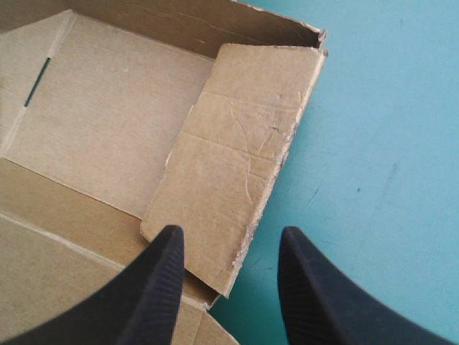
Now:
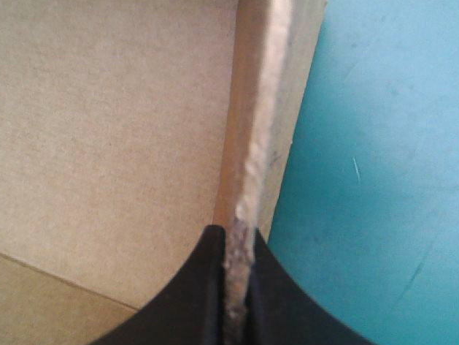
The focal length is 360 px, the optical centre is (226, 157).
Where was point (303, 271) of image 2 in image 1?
hidden
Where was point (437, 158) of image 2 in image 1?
[325, 139]
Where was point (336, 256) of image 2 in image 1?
[273, 187]
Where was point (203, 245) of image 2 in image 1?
on the gripper
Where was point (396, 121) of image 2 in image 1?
[308, 120]
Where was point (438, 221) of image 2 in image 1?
[324, 170]
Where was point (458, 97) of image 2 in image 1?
[336, 112]
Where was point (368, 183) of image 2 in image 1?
[293, 149]
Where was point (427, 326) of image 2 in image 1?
[316, 226]
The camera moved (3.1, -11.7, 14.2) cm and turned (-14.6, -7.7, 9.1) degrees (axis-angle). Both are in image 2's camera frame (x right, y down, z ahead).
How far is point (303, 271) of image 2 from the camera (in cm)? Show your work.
In image 1: hidden, so can't triangulate
Estimated depth ~ 18.7 cm
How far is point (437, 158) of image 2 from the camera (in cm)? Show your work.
In image 1: (325, 139)
Lens distortion: small
Without the rotation = (325, 139) rotated by (14.6, 7.7, -9.1) degrees = (374, 19)
Disparity in y = 19 - 158 = -139 px
Pixels from centre = 19 - 157 = -138 px
Depth = (focal length * move down - pixels from centre * move ahead) / disparity = (360 * (-11.7) - (-138) * 14.2) / (-139) = (-4212 - (-1959.6)) / (-139) = -2252.4 / (-139) = 16.2 cm
